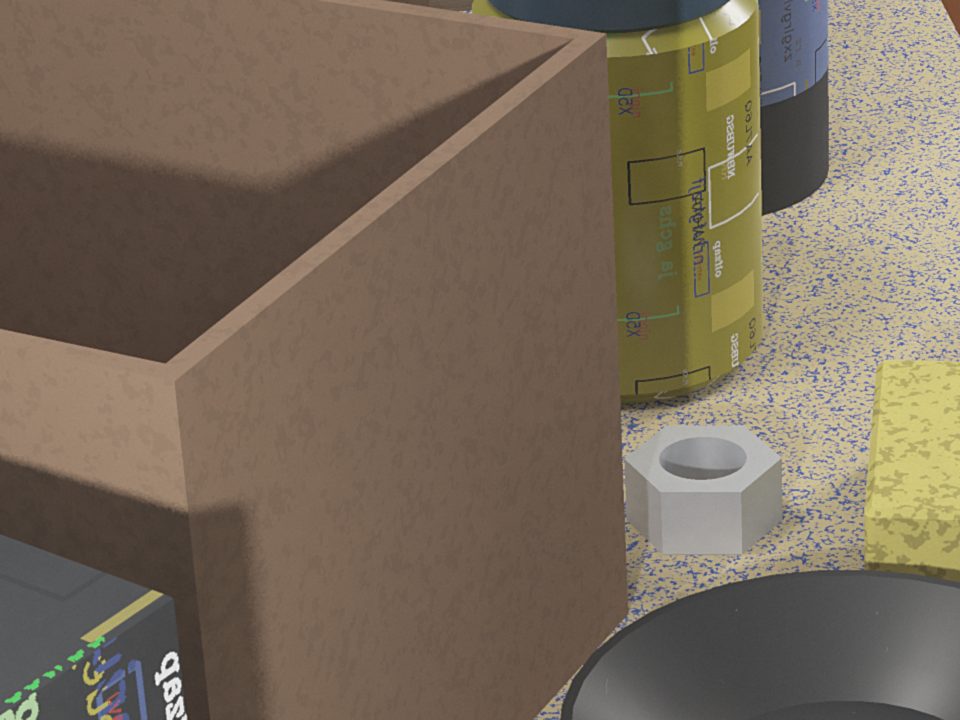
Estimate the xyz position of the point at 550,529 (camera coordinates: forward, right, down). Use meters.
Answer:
(0.875, 0.018, 0.043)

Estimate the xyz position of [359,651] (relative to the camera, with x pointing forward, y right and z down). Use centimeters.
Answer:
(79.2, -2.8, 6.8)

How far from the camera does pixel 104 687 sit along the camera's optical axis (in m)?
0.624

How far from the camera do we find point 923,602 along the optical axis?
88.7cm

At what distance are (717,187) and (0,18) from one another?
21.9cm

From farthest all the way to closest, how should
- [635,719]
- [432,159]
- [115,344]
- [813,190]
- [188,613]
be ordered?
1. [813,190]
2. [115,344]
3. [635,719]
4. [432,159]
5. [188,613]

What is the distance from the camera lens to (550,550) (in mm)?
877

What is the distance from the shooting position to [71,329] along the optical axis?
97.4 centimetres

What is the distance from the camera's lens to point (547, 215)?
0.840 meters

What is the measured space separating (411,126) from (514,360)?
0.081 meters

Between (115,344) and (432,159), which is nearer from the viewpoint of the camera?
(432,159)

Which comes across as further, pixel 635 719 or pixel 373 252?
pixel 635 719

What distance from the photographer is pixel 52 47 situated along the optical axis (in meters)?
0.932

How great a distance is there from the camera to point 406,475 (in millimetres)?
797

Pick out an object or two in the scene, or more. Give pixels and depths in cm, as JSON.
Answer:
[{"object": "nut", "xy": [703, 489], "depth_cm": 94.7}]

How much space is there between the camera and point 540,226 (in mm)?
838

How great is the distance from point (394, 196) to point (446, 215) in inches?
0.92

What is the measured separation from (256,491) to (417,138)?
0.579 ft
